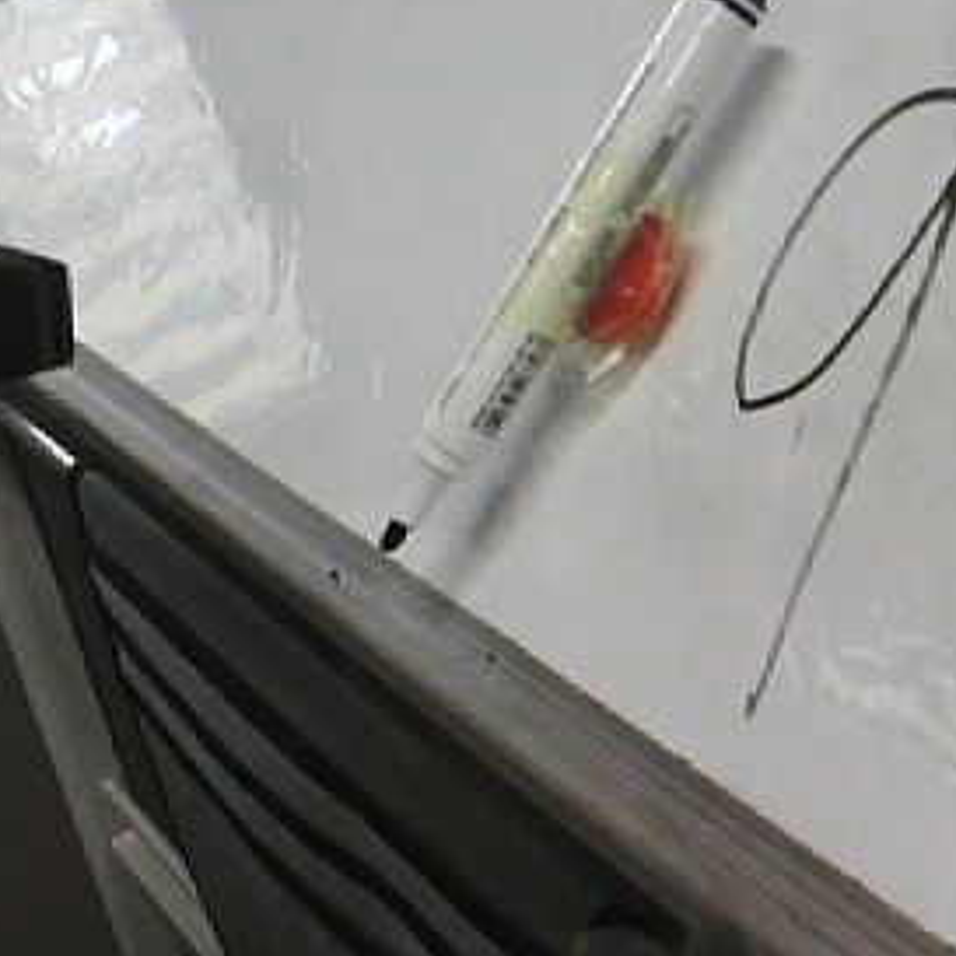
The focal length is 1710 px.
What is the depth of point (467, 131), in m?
0.418
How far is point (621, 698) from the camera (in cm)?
33.2
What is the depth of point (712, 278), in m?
0.346
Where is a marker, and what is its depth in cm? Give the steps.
Pixel: (600, 239)
Edges: (537, 238), (660, 312)
Span in the image = √((660 − 537)² + (312 − 238)²) = 144 px
Real span ≈ 2.9 cm
Depth = focal length × real span / span in the image = 1710 × 2.9 / 144 = 34.4 cm
